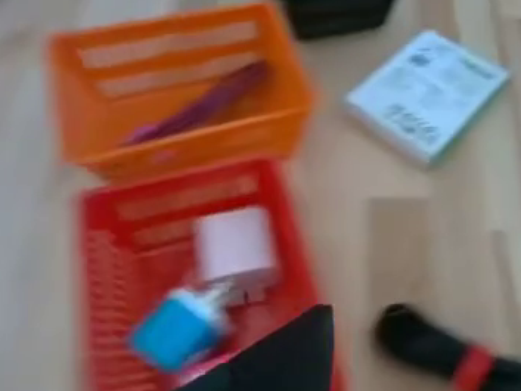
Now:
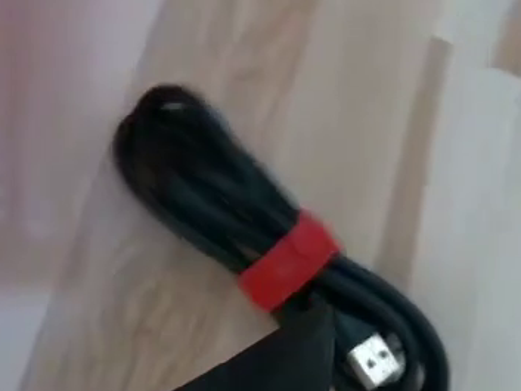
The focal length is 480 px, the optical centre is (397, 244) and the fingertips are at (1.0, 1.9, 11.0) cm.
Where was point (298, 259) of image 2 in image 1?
[476, 361]
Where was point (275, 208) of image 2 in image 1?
[453, 344]
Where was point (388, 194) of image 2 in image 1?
[504, 316]
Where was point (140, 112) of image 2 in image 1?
[382, 320]
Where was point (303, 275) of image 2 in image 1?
[481, 368]
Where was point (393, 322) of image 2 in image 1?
out of view
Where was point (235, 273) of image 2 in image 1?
[448, 380]
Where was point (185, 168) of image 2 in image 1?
[409, 339]
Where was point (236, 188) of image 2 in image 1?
[433, 340]
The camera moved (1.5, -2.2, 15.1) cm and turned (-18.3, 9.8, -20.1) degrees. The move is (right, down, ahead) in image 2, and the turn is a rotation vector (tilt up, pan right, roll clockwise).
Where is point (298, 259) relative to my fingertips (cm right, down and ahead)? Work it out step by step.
Match in image 1: (476, 361)
Lens distortion: small
Corrected for the turn = (476, 361) rotated by (18.3, -9.8, 20.1) degrees = (376, 213)
Parallax in x = 376 - 298 = 78 px
Pixels from centre = 376 - 397 = -21 px
Depth = (focal length * move right - pixels from centre * move ahead) / parallax = (480 * 1.5 - (-21) * 15.1) / 78 = (720 - (-317.1)) / 78 = 1037.1 / 78 = 13.3 cm
Right of the camera = (x - centre x) * depth / focal length = (298 - 397) * 13.3 / 480 = -2.7 cm
Down from the camera = (y - centre y) * depth / focal length = (259 - 244) * 13.3 / 480 = 0.4 cm
Offset = (right, down, depth) - fingertips = (-2.7, 0.4, 13.3) - (1.0, 1.9, 11.0) = (-3.7, -1.5, 2.3) cm
Would the fingertips close on that exact spot? no
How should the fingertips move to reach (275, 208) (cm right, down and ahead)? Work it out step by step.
Match in image 1: (453, 344)
Lens distortion: small
Corrected for the turn = (453, 344) rotated by (18.3, -9.8, 20.1) degrees = (361, 190)
Parallax in x = 361 - 275 = 86 px
Pixels from centre = 361 - 397 = -36 px
Depth = (focal length * move right - pixels from centre * move ahead) / parallax = (480 * 1.5 - (-36) * 15.1) / 86 = (720 - (-543.6)) / 86 = 1263.6 / 86 = 14.7 cm
Right of the camera = (x - centre x) * depth / focal length = (275 - 397) * 14.7 / 480 = -3.7 cm
Down from the camera = (y - centre y) * depth / focal length = (208 - 244) * 14.7 / 480 = -1.1 cm
Offset = (right, down, depth) - fingertips = (-3.7, -1.1, 14.7) - (1.0, 1.9, 11.0) = (-4.7, -3.0, 3.7) cm
Would the fingertips close on that exact spot? no
